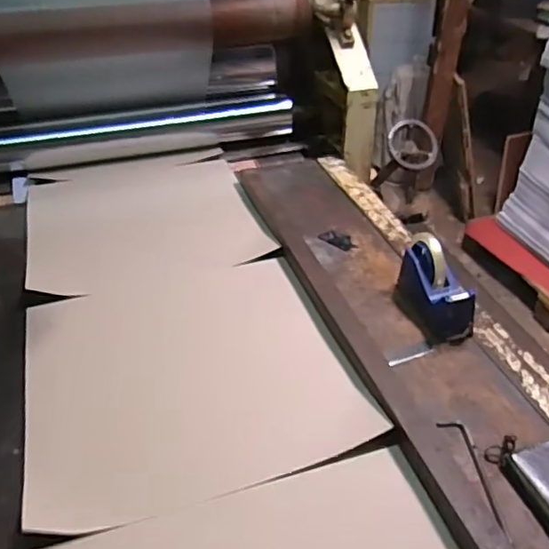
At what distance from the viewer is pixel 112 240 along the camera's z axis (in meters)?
1.16

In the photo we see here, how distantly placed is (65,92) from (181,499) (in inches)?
37.24

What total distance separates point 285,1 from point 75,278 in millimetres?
734

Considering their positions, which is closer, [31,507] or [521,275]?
[31,507]

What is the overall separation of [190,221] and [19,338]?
1.405ft

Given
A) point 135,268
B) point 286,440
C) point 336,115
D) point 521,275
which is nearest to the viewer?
point 286,440

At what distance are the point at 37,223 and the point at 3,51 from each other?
34.5 cm

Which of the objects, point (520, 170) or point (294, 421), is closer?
point (294, 421)

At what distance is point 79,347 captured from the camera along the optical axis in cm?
91.4

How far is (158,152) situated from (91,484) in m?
0.90

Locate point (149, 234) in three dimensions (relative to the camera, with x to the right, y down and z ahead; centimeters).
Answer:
(-25.2, -8.1, 118.2)

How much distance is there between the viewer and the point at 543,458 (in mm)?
677

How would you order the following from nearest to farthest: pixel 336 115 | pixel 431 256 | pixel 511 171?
pixel 431 256
pixel 336 115
pixel 511 171

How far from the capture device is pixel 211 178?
1338mm

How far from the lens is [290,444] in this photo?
0.79 meters

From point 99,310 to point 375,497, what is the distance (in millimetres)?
557

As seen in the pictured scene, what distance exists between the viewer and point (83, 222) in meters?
1.19

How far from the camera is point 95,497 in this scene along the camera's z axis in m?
0.72

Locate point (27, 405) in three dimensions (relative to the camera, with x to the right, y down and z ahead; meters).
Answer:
(-0.337, 0.180, 0.800)

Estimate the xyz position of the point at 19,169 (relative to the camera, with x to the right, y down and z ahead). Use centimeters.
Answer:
(-57.8, -23.7, 134.4)

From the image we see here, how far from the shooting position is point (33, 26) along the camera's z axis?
3.803ft

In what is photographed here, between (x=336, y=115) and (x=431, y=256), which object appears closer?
(x=431, y=256)

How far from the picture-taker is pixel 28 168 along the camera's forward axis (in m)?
1.35
